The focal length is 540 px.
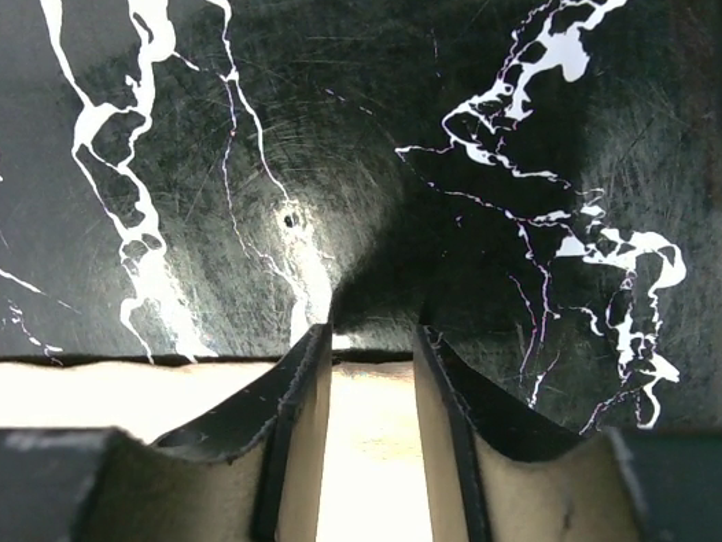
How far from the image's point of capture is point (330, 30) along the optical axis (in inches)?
4.94

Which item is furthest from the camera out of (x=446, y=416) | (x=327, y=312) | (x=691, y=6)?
(x=327, y=312)

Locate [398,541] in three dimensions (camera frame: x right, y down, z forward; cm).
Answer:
(1.3, 9.2, 18.2)

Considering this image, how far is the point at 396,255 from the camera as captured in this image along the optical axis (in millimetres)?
144

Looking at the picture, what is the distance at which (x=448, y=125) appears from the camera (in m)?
0.128

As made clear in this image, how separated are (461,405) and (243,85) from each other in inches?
3.72

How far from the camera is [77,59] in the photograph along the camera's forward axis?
0.141m

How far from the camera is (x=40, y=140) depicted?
15.2 centimetres

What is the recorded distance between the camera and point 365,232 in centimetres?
14.3

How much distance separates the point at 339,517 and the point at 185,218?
0.112m

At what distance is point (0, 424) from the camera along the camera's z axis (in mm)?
199

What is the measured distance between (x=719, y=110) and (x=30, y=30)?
0.169 m

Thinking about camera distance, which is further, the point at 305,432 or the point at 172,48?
the point at 172,48

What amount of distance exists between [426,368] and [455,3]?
8.1 cm

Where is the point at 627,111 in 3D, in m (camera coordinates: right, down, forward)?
(0.060, -0.036, 0.119)

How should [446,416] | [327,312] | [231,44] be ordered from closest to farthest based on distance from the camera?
[446,416] < [231,44] < [327,312]

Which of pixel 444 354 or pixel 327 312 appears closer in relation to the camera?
pixel 444 354

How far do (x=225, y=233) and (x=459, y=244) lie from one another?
6.5cm

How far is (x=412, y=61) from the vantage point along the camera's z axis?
0.408 ft

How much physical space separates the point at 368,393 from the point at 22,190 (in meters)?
0.118

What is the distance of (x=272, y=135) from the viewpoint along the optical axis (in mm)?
138

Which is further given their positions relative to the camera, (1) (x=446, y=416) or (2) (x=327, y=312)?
(2) (x=327, y=312)

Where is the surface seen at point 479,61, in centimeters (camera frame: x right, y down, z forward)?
(2.7, -4.8, 12.1)
